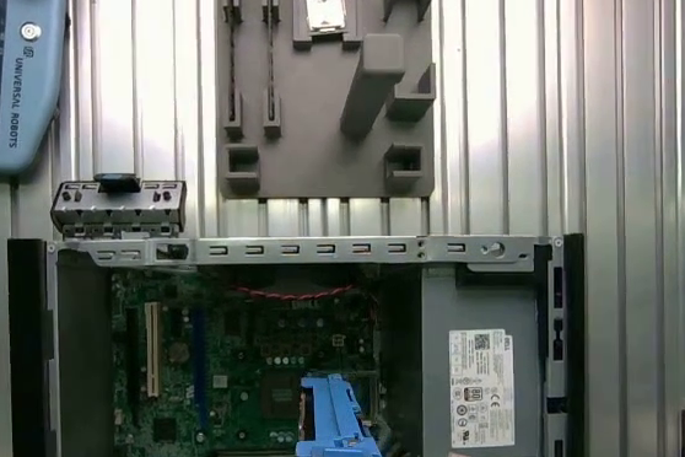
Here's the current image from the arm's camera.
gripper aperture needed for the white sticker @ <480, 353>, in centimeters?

~4.2cm

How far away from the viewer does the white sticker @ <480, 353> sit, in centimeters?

~31.9cm

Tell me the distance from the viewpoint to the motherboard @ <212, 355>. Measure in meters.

~0.453m

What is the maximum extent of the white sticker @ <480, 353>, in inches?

~3.0in

